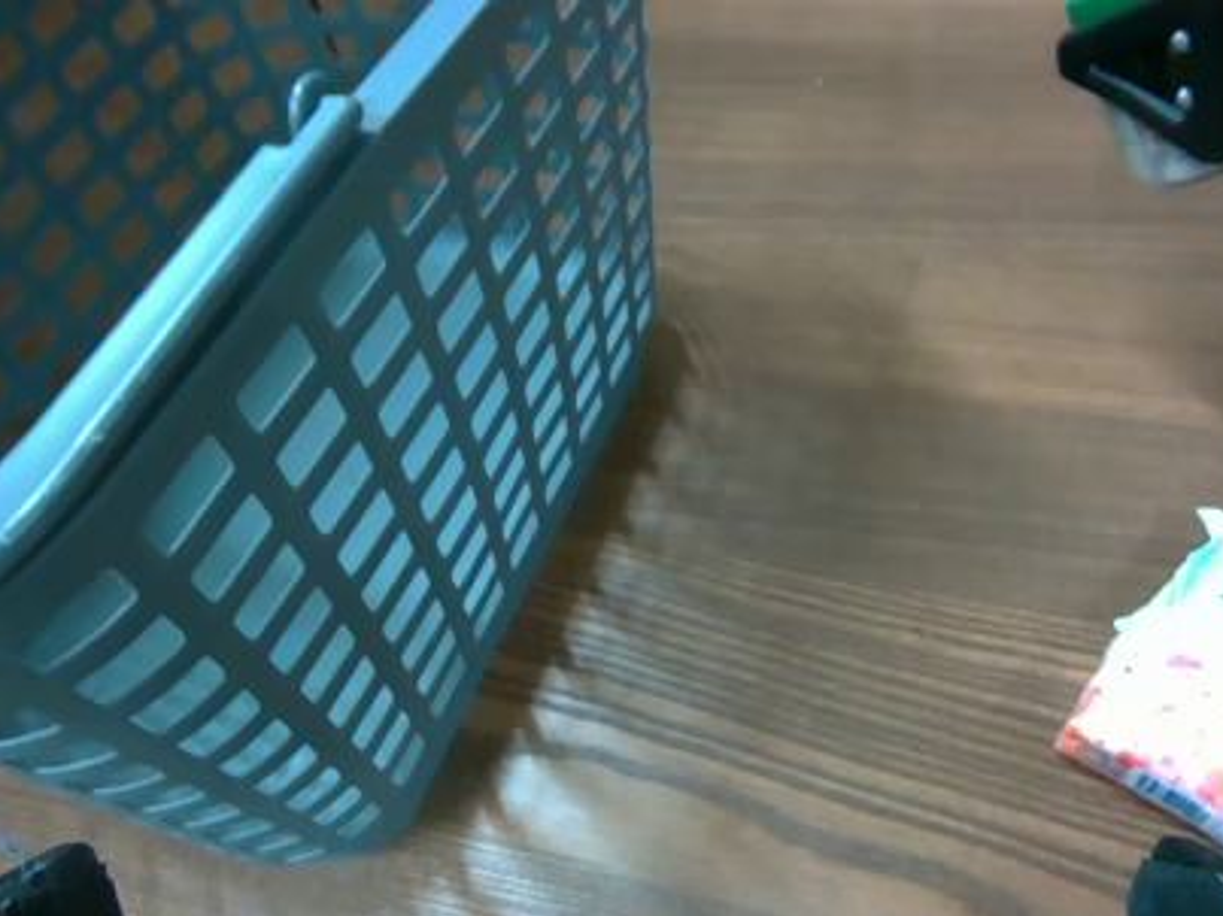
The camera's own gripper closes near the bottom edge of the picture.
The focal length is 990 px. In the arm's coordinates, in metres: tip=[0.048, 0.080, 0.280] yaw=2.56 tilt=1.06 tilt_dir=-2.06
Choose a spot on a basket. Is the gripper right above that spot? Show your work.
Basket: at (341, 292)
Spot straight below the gripper: below the image
Gap right in the image ≈ -0.085 m
Gap up in the image ≈ 0.167 m
Image right, in the arm's axes = (cos(yaw), sin(yaw)) = (cos(2.56), sin(2.56)) = (-0.836, 0.549)
Image up, in the arm's axes = (-sin(yaw), cos(yaw)) = (-0.549, -0.836)
Move = gap right × image right + gap up × image up = -0.085 × (-0.836, 0.549) + 0.167 × (-0.549, -0.836) = (-0.021, -0.186) m
Goal = tip + move = (0.048, 0.080) + (-0.021, -0.186) = (0.027, -0.106) m
Distance to move = √((-0.021)² + (-0.186)²) = 0.187 m
Lined up (within 0.02 m)? 0.187 ≥ 0.02, so no
